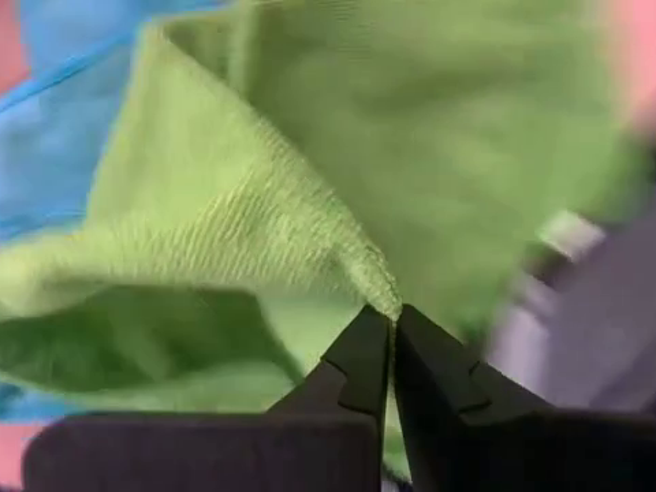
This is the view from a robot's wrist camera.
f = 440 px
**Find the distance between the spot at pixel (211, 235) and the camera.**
about 11.5 cm

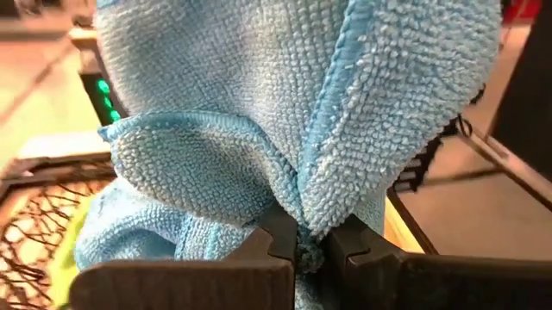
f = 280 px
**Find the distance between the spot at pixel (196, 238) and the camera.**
about 11.3 cm

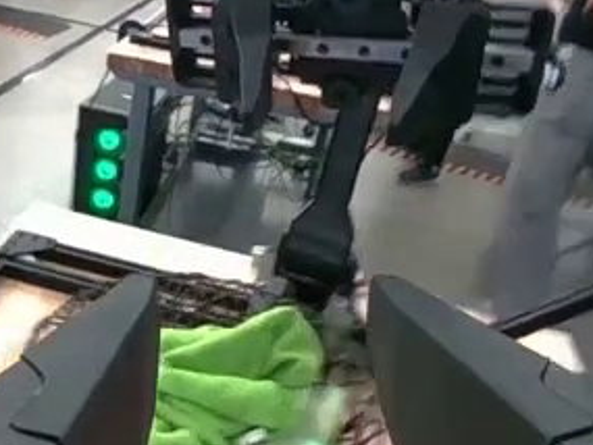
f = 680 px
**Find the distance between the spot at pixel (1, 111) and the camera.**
about 338.1 cm

